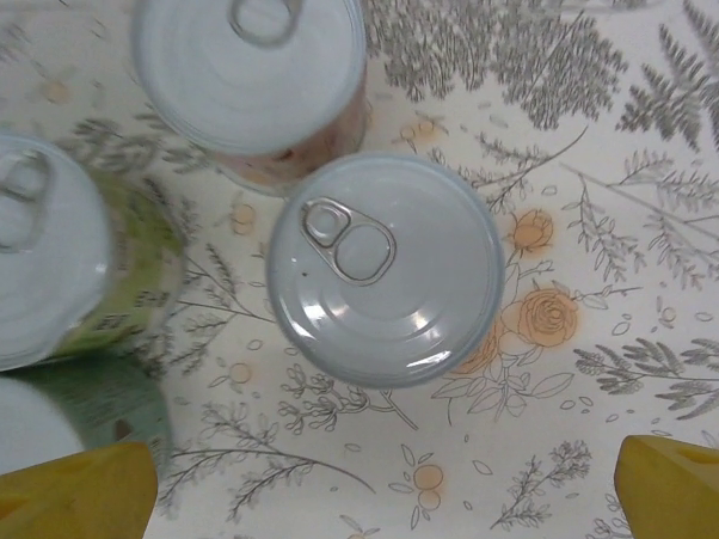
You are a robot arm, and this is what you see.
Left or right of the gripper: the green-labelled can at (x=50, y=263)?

Should be left.

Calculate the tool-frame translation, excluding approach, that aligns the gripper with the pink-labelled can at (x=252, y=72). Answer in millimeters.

Move 41 millimeters to the left and 71 millimeters up.

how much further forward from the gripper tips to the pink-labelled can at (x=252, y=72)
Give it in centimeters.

9.3 centimeters along the approach axis.

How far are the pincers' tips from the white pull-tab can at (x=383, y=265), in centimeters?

I estimate 6.8 centimeters.

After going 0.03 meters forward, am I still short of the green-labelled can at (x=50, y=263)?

yes

